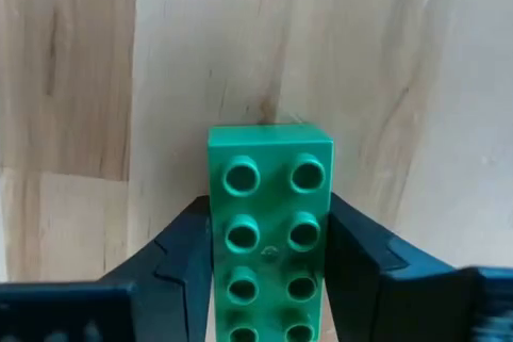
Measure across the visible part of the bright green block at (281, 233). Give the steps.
True size ≈ 2.8 cm
Opposite edges: (213, 233), (326, 233)
Apparent size = 326 − 213 = 113 px
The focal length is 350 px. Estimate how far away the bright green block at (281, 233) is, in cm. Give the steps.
Distance = focal length × true size ÷ apparent size = 350 × 2.8 ÷ 113 = 8.7 cm
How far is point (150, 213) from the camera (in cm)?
11.4
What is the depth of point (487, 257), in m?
0.112
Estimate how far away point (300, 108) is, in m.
0.100
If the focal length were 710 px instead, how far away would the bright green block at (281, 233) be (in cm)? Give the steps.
Distance = focal length × true size ÷ apparent size = 710 × 2.8 ÷ 113 = 17.6 cm
